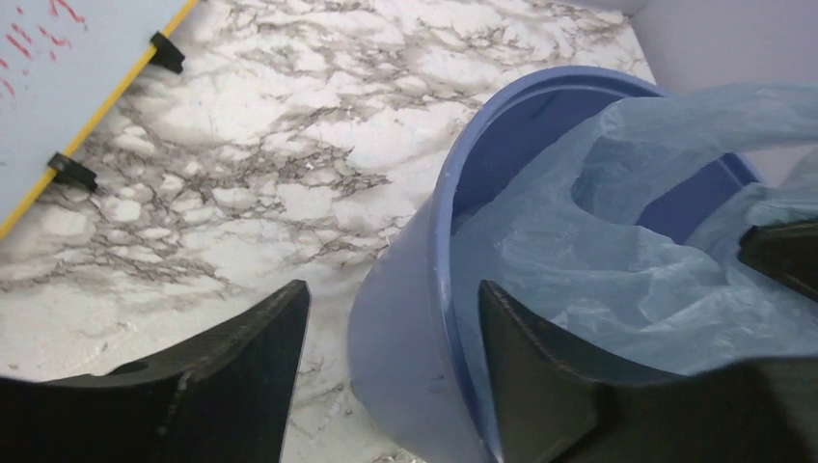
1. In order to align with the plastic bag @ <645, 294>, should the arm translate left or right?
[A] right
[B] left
A
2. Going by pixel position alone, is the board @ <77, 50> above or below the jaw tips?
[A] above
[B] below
A
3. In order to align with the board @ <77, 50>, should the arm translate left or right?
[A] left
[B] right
A
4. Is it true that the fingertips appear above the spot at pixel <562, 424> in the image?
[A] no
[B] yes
B
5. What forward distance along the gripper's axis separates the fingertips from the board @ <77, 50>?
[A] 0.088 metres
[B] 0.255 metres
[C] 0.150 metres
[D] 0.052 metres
B
